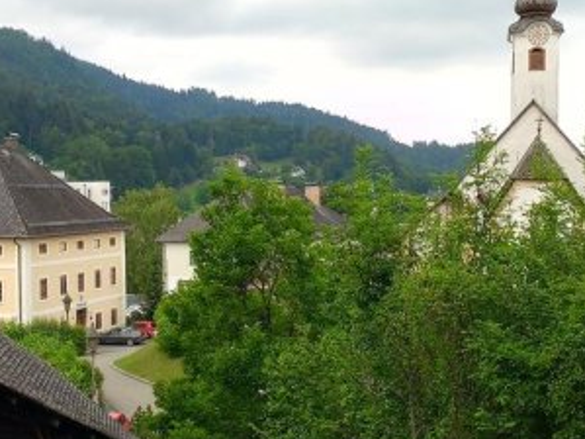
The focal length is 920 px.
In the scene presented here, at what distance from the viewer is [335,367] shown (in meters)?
14.4

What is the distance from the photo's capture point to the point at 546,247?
497 inches

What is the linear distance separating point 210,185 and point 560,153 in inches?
765

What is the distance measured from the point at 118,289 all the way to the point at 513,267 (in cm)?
4571

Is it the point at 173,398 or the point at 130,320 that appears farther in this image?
the point at 130,320

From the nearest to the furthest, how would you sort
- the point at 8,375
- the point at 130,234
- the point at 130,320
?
the point at 8,375
the point at 130,320
the point at 130,234

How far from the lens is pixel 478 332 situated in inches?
433

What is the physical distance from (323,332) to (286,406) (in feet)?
8.67

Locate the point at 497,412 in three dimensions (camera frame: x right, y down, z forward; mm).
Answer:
(2477, 2320, 10971)

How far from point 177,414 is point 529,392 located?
27.5ft

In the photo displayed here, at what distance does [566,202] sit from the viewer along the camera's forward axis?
14.5 meters

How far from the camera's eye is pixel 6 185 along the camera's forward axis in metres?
46.6

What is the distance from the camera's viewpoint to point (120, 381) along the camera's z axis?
39.2 meters

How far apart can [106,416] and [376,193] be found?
6.26m

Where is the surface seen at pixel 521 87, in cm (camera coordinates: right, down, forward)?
(1005, -579, 3958)

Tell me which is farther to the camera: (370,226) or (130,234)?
(130,234)

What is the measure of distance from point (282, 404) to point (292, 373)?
70 cm

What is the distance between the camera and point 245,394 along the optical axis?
1694 cm

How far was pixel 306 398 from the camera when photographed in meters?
14.7

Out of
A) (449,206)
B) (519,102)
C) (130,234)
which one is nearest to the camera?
(449,206)

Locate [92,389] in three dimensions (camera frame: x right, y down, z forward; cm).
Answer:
(-606, 515, 2841)

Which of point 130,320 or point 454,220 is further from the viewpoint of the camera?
point 130,320

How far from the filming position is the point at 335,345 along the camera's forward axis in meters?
14.5
